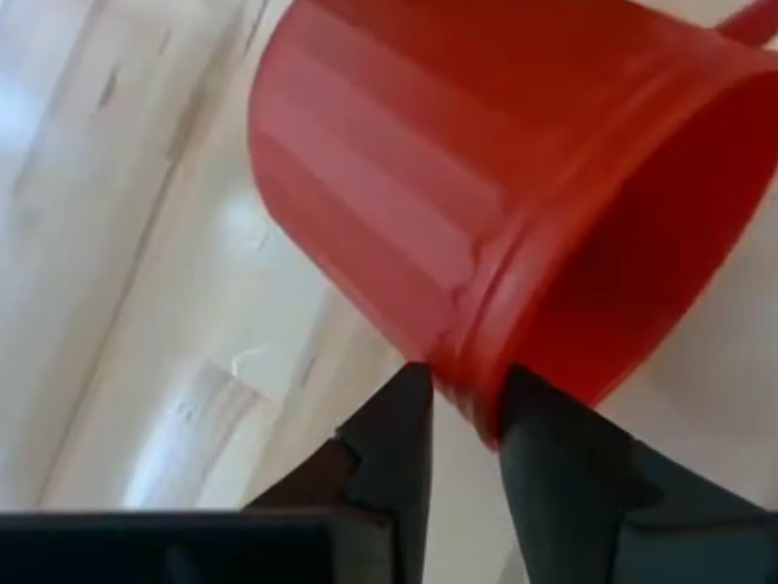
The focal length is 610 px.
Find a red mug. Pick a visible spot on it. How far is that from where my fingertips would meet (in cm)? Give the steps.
Where the fingertips would meet: pixel (465, 387), depth ~ 11.0 cm
Red mug: pixel (522, 135), depth ~ 9.3 cm
Ahead = object depth - fingertip depth = 9.3 - 11.0 = -1.7 cm
Right of the fingertips ~ 0.7 cm
Down from the fingertips ~ -4.1 cm
Distance = sqrt(ahead**2 + right**2 + down**2) = sqrt((-1.7)**2 + 0.7**2 + (-4.1)**2) = 4.5 cm
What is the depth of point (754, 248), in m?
0.15
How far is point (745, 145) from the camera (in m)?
0.12
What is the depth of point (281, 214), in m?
0.13
